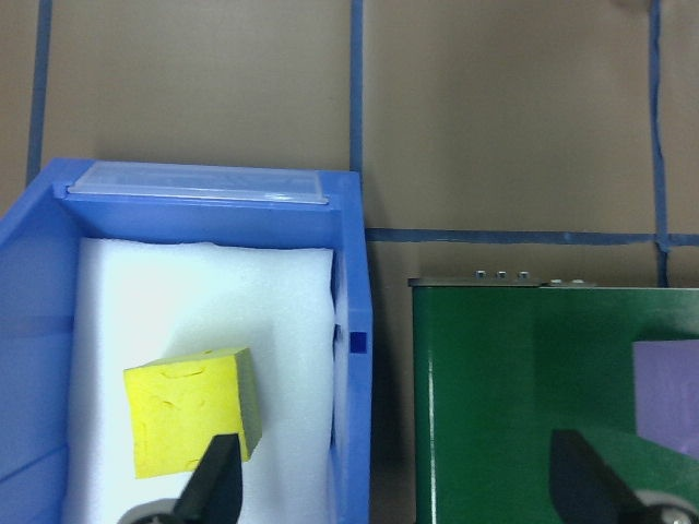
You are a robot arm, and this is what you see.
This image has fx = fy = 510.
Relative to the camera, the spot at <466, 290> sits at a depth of 31.4 centimeters.
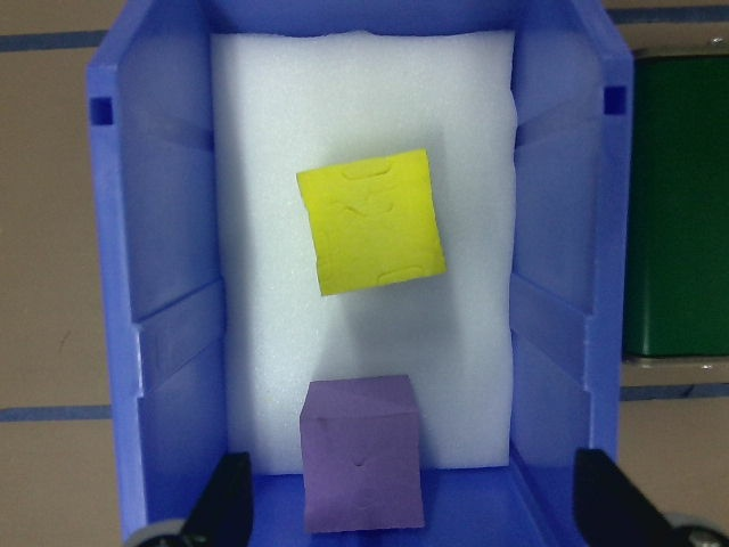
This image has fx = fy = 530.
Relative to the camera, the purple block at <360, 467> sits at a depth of 25.8 centimeters.
